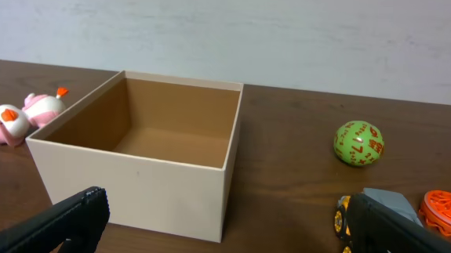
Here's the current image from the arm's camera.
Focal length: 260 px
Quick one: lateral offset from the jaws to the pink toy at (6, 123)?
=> 11.9 inches to the left
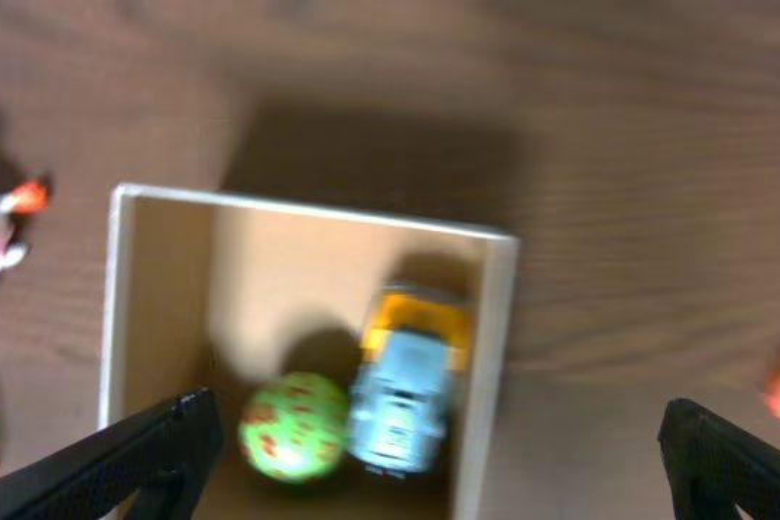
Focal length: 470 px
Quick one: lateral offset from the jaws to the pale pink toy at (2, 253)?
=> 11.2 inches to the left
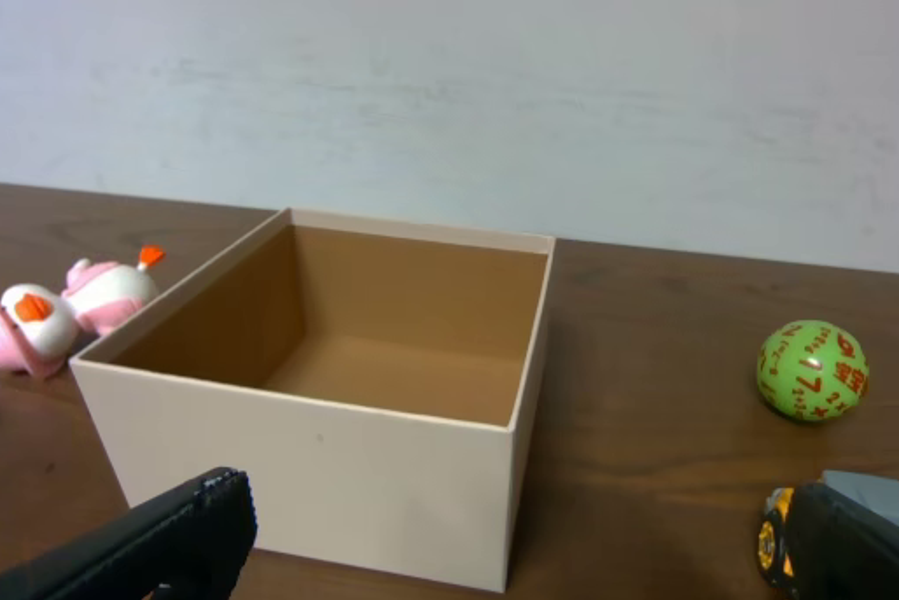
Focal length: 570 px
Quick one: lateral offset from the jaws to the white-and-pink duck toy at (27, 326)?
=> 12.0 inches to the left
